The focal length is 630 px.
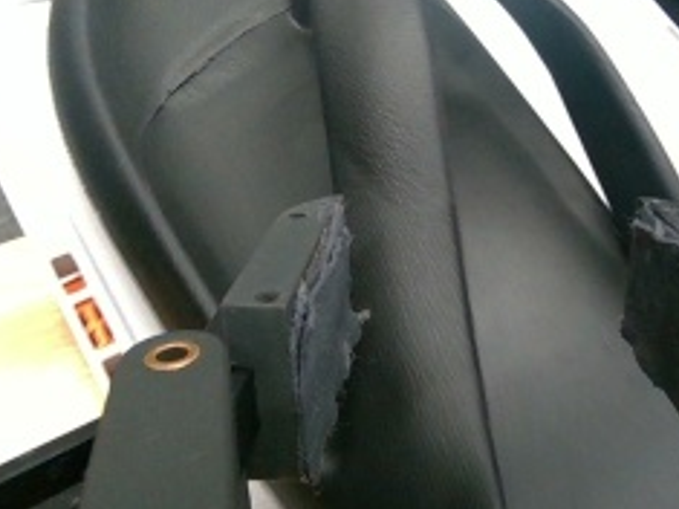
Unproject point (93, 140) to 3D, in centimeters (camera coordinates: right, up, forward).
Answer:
(-5.8, 2.7, 15.8)

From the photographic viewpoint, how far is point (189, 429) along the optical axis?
0.06 metres

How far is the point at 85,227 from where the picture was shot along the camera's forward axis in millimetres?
157

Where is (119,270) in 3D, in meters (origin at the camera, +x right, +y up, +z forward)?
(-0.050, -0.004, 0.153)

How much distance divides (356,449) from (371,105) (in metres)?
0.06

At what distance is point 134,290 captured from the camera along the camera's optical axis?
0.492 ft

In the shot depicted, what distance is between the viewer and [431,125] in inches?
4.43

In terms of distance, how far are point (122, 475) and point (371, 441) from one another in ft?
0.16

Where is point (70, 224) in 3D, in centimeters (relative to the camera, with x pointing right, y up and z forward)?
(-6.2, 0.7, 15.7)

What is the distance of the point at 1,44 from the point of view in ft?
0.58

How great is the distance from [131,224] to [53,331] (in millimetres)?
191

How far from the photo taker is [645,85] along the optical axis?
0.747 ft

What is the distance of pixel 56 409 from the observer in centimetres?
29.9

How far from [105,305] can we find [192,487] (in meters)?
0.10

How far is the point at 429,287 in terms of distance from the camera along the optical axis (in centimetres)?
9.9

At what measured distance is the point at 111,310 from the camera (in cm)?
14.8
